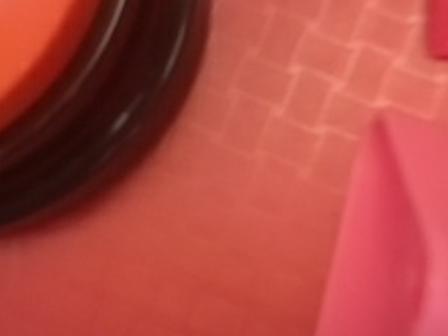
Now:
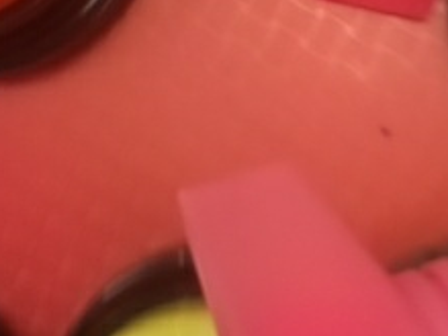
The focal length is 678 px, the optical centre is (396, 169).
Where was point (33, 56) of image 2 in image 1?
[58, 192]
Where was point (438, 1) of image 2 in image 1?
out of view
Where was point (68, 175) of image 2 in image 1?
out of view
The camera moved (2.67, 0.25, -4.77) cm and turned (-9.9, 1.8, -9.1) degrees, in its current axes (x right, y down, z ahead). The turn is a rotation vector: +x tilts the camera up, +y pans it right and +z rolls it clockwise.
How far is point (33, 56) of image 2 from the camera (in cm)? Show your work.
Match in image 1: (58, 192)
Lens distortion: too large to triangulate
Depth by eye ~ 15.0 cm
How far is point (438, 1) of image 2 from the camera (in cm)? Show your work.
Match in image 1: out of view, so can't triangulate
Depth by eye ~ 16.7 cm
